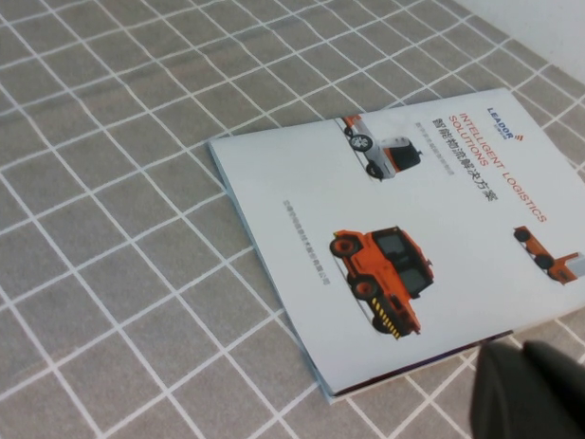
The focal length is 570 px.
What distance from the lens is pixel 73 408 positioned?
0.300m

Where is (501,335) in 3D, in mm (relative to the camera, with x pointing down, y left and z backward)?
(76, -137, -379)

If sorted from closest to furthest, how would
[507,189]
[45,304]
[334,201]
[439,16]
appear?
1. [45,304]
2. [334,201]
3. [507,189]
4. [439,16]

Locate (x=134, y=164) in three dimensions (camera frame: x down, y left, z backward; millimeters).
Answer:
(-39, 112, -409)

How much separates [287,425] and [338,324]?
71mm

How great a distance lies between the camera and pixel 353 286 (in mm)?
379

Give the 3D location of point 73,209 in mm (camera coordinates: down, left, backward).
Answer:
(-7, 142, -376)

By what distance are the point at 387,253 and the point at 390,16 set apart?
304 millimetres

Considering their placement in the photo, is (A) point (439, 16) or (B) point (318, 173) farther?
(A) point (439, 16)

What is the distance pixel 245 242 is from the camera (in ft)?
1.267

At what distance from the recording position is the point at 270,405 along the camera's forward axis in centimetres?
32.2

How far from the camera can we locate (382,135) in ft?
1.565

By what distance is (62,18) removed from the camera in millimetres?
490

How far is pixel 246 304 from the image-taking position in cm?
35.7

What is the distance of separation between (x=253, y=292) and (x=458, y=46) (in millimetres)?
367

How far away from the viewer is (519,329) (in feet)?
1.263

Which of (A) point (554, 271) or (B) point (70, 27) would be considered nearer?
(A) point (554, 271)

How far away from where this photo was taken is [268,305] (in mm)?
360

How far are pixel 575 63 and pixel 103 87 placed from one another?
45.6cm

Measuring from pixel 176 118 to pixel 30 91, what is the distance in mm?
107

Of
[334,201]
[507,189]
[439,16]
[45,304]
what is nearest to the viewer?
[45,304]

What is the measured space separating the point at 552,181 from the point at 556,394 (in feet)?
1.418

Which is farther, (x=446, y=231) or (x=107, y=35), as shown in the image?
(x=107, y=35)
